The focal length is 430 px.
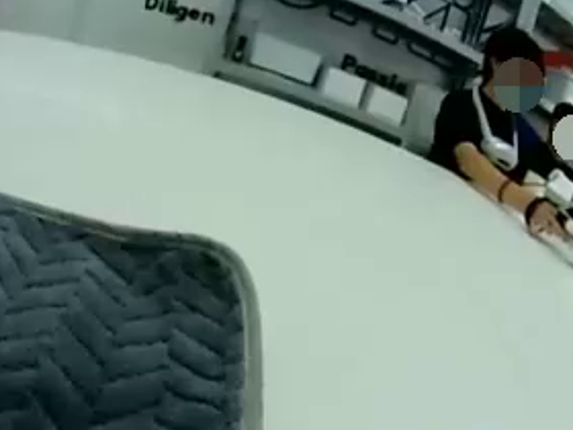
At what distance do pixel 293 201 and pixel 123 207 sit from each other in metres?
0.181

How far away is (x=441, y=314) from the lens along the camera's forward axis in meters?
0.330

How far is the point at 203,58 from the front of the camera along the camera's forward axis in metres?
2.529

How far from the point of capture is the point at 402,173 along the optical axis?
783mm

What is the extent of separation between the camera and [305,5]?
243.5 cm

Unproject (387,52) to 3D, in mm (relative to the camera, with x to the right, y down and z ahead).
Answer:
(683, -1009, 2566)

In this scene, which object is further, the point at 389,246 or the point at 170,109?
the point at 170,109

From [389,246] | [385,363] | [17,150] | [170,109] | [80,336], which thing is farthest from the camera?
[170,109]

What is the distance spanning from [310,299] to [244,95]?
0.731 meters

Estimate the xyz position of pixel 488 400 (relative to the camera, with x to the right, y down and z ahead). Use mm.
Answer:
(142, 115, 248)

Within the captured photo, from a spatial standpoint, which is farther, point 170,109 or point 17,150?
point 170,109

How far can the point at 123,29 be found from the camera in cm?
239.4

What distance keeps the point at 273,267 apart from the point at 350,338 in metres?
0.073

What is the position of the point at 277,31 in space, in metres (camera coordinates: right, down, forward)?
(-0.006, -1.107, 2.484)

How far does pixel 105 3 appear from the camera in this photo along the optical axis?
7.531ft

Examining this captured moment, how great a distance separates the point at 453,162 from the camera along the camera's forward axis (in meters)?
1.194

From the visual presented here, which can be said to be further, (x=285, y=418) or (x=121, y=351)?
(x=285, y=418)

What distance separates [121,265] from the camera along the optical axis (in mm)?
153

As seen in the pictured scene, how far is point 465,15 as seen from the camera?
8.138 feet

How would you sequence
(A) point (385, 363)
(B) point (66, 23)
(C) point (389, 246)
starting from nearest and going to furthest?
(A) point (385, 363), (C) point (389, 246), (B) point (66, 23)

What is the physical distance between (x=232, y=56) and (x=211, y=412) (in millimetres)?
2450

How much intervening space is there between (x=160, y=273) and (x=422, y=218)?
1.534 ft

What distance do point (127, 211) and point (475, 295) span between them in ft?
1.089
